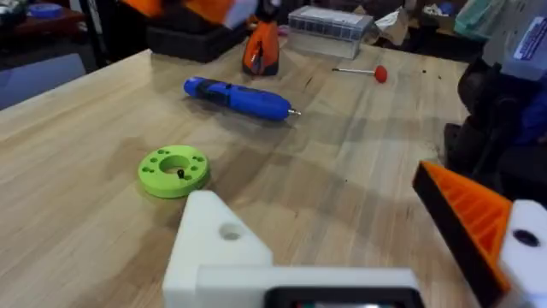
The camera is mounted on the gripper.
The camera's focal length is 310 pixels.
<question>Is pixel (416, 254) set back farther from the camera than pixel (128, 186)?
(A) No (B) Yes</question>
<answer>(A)</answer>
<question>what's the gap in depth from pixel (232, 231) to pixel (348, 100)
(A) 19.2 inches (B) 12.1 inches</question>
<answer>(A)</answer>
<question>Measured from the camera, is pixel (19, 234) farther than pixel (467, 91)?
(A) No (B) Yes</question>
<answer>(A)</answer>
<question>How far is pixel (128, 186) to pixel (348, 100)?
(A) 8.6 inches (B) 17.1 inches</question>
<answer>(B)</answer>
